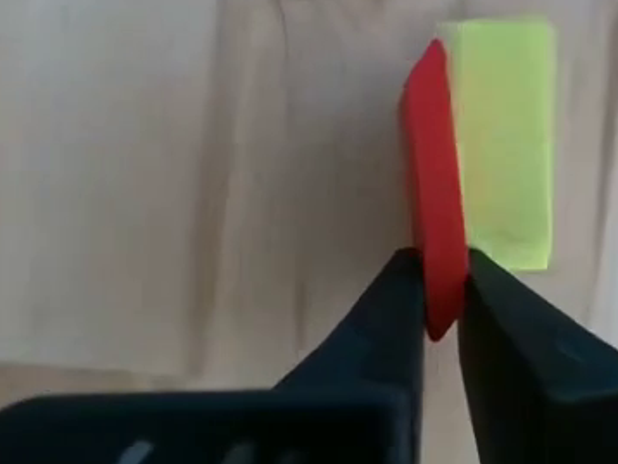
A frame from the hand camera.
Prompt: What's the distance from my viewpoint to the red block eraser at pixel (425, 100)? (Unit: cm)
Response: roughly 9.6cm

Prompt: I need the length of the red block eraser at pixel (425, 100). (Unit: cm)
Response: roughly 4.6cm

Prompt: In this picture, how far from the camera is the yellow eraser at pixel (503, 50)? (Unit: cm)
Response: roughly 10.7cm

